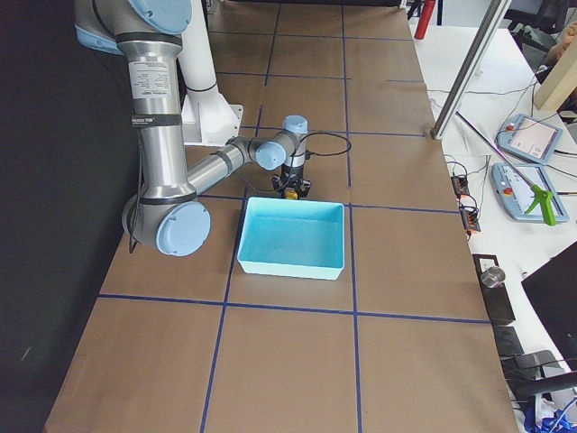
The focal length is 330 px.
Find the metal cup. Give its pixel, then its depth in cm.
(493, 276), 109.3 cm
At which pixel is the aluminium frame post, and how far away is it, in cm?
(495, 14), 101.8 cm
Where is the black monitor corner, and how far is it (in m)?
(551, 289), 0.901 m
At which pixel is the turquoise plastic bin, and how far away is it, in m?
(297, 238), 1.149 m
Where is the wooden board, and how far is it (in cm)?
(563, 82), 159.2 cm
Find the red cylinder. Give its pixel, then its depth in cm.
(425, 15), 201.2 cm
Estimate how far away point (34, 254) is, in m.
0.877
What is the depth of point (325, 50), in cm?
185.6
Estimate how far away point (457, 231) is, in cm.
117.7
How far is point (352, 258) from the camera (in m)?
1.116
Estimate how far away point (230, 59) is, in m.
1.791
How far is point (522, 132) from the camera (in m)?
1.834
